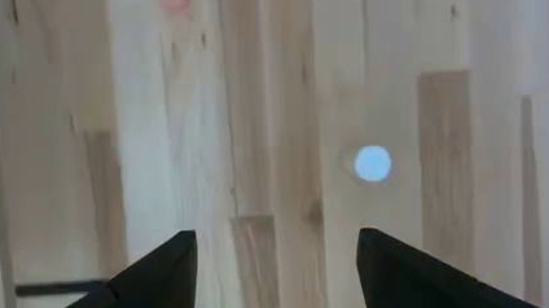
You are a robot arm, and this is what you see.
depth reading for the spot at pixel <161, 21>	0.359 meters
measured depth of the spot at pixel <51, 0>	0.351 meters
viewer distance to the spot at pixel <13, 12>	0.348 meters
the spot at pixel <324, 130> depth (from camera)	0.373 meters
